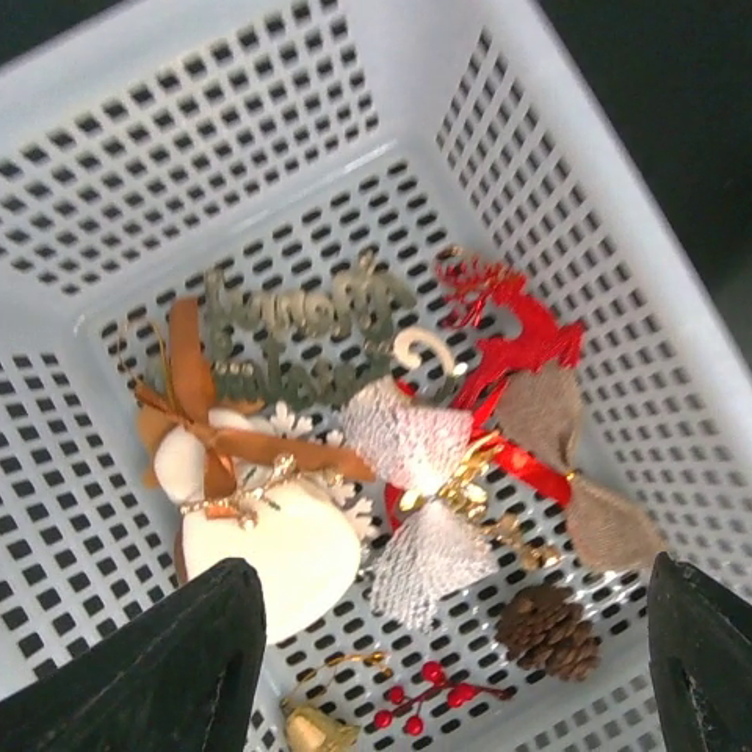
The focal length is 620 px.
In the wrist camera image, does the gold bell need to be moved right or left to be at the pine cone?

right

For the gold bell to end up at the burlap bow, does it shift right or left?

right

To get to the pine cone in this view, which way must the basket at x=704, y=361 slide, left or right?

left

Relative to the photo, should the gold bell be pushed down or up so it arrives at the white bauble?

up

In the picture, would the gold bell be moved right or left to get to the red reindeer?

right

